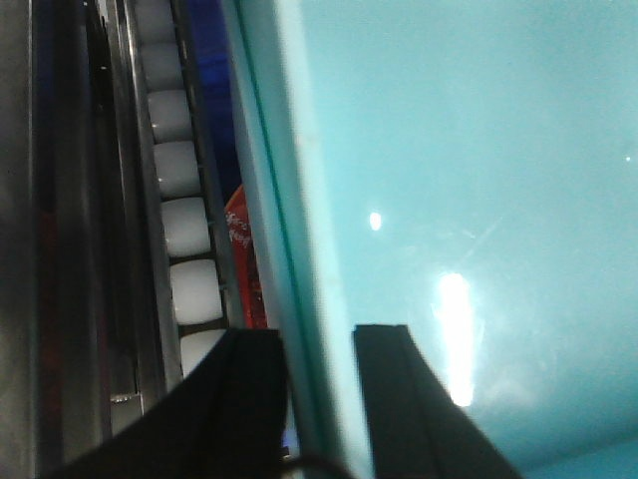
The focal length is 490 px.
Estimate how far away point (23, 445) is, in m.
0.20
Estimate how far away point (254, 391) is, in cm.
8.5
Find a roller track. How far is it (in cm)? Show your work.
Location: (179, 210)
Edge pixels: (142, 195), (217, 183)
Size in the image = √((217 - 142)² + (195 - 183)²) = 76 px
Physical size ≈ 4.0 cm
Depth = focal length × physical size / size in the image = 490 × 4.0 / 76 = 25.8 cm
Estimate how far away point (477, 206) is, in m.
0.20
